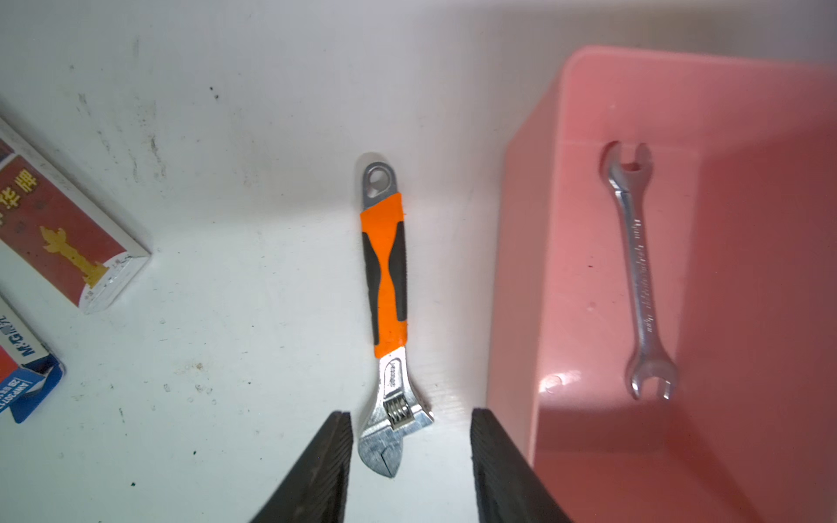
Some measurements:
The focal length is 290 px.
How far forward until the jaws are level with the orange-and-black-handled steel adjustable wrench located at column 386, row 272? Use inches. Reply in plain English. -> Along the tool axis, the orange-and-black-handled steel adjustable wrench located at column 386, row 272 sits beyond the tool tip by 4.1 inches.
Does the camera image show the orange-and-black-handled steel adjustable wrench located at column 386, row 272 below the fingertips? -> No.
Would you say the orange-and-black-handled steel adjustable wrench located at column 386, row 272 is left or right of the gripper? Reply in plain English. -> To center on the orange-and-black-handled steel adjustable wrench located at column 386, row 272, the arm must translate left.
